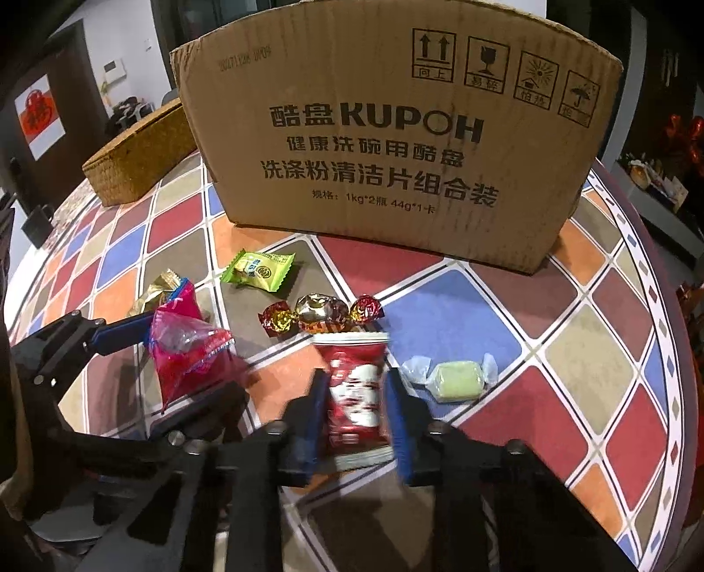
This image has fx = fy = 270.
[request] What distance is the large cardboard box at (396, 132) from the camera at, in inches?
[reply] 4
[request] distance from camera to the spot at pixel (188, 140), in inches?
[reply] 12
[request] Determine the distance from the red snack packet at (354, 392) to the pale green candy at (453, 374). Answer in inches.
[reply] 2
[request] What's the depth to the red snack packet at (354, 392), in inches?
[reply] 4
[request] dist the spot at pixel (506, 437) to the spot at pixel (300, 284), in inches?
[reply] 6
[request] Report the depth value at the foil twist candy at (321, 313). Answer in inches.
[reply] 5
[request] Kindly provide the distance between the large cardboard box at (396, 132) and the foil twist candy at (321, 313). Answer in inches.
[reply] 4
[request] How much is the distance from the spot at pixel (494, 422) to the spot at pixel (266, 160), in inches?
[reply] 7
